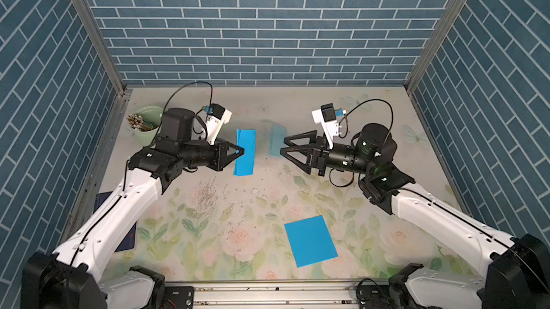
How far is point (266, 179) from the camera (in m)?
0.976
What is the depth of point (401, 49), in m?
1.140
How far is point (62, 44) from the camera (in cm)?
89.4
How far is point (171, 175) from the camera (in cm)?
57.1
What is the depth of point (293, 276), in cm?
79.5
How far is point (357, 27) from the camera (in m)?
1.061
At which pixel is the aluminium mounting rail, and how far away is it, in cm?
(328, 301), 77.1 cm
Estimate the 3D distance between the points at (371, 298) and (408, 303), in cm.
11.6
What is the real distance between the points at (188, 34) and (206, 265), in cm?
74.5
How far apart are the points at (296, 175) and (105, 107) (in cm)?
76.3
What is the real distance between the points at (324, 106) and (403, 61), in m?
0.706
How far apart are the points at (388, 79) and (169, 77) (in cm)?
89.3
